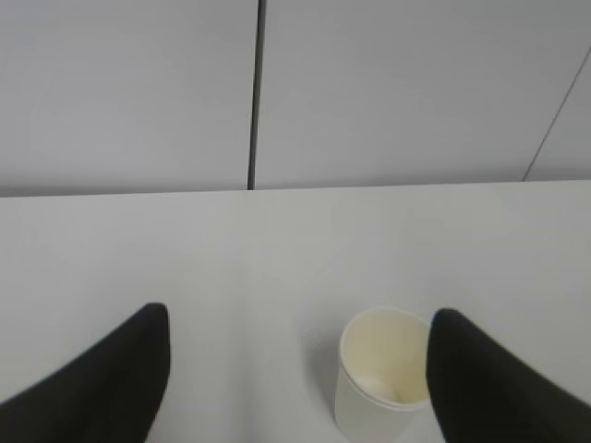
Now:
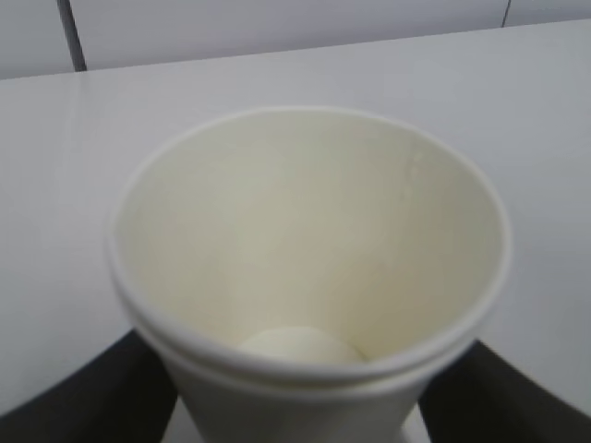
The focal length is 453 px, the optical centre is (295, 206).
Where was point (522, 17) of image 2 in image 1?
[545, 169]
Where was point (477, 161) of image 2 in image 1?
[476, 299]
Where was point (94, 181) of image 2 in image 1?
[272, 280]
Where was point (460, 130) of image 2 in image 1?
[472, 274]
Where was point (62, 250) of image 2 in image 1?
[264, 321]
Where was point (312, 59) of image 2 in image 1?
[389, 196]
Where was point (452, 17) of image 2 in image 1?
[491, 167]
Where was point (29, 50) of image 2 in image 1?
[225, 175]
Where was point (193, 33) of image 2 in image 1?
[318, 171]
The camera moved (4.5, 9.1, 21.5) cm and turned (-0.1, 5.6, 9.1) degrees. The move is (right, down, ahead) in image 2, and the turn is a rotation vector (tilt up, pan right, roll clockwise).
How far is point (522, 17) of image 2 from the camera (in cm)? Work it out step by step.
Same point in image 1: (545, 169)
Lens distortion: small
Without the rotation = (545, 169) rotated by (0.1, -5.6, -9.1) degrees = (482, 136)
Disparity in y = 136 - 17 = 119 px
Pixels from centre = 136 - 206 = -70 px
Depth = (focal length * move down - pixels from centre * move ahead) / disparity = (453 * 9.1 - (-70) * 21.5) / 119 = (4122.3 - (-1505)) / 119 = 5627.3 / 119 = 47.3 cm
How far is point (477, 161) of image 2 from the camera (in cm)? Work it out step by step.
Same point in image 1: (476, 299)
Lens distortion: small
Without the rotation = (476, 299) rotated by (0.1, -5.6, -9.1) degrees = (438, 270)
Disparity in y = 270 - 161 = 109 px
Pixels from centre = 270 - 206 = 64 px
Depth = (focal length * move down - pixels from centre * move ahead) / disparity = (453 * 9.1 - 64 * 21.5) / 109 = (4122.3 - 1376) / 109 = 2746.3 / 109 = 25.2 cm
